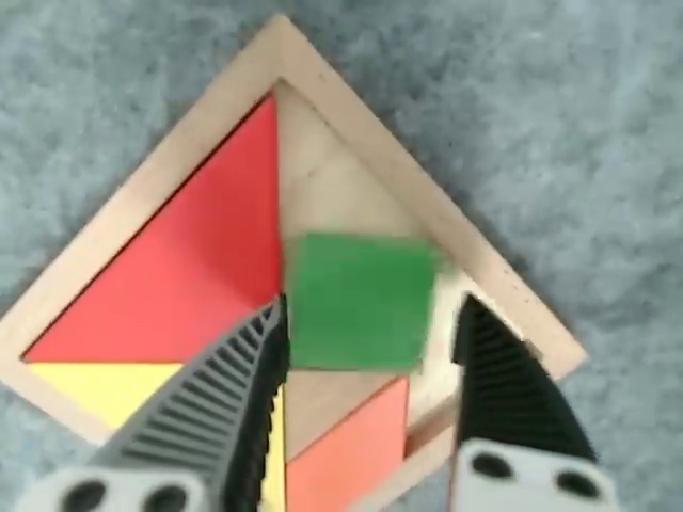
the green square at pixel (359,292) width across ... 3.6 cm
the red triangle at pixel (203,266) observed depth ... 12.6 cm
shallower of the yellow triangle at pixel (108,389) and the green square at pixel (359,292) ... the green square
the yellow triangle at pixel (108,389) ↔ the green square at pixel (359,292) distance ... 8.2 cm
